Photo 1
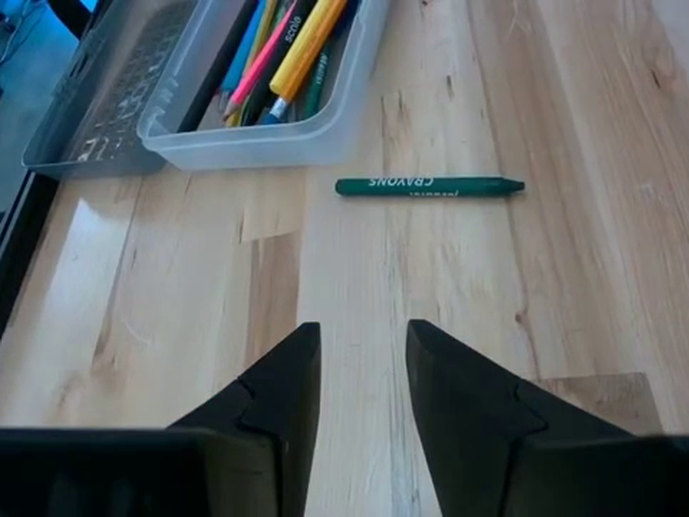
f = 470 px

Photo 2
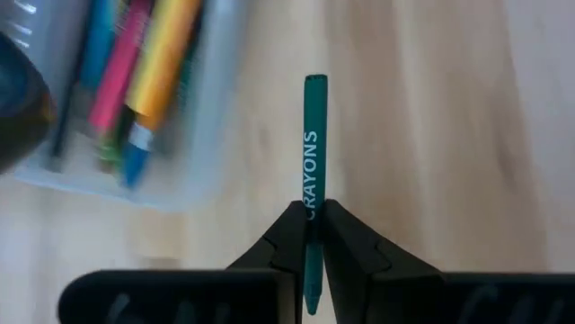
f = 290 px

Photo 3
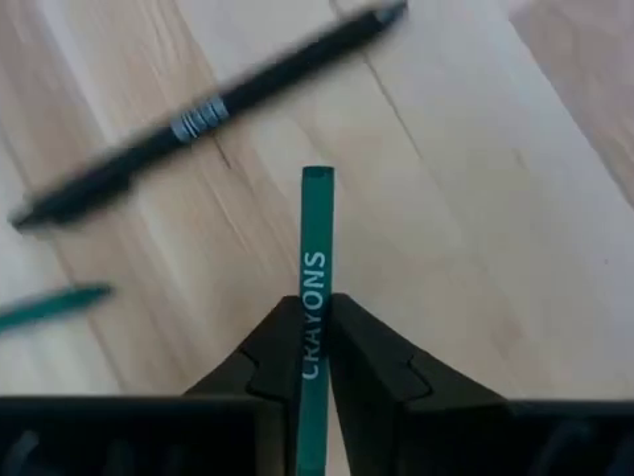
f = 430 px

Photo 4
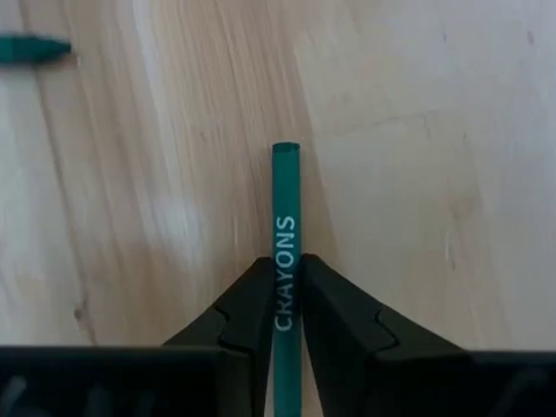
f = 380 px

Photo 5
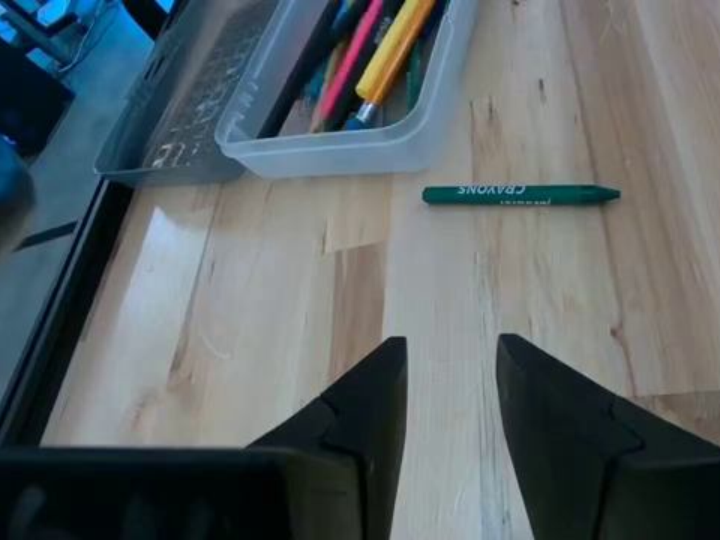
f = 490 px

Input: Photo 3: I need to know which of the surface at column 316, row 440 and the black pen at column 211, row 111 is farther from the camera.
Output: black pen at column 211, row 111
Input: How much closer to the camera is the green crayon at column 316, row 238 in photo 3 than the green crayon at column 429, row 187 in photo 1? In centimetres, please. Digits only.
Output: 11.7
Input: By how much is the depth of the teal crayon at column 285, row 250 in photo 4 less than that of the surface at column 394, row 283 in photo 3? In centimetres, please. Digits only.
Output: 4.5
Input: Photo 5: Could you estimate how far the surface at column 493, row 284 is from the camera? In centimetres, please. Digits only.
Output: 20.1
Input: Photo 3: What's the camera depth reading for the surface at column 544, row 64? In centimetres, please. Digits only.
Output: 13.6
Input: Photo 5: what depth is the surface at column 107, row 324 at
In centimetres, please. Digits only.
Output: 32.5
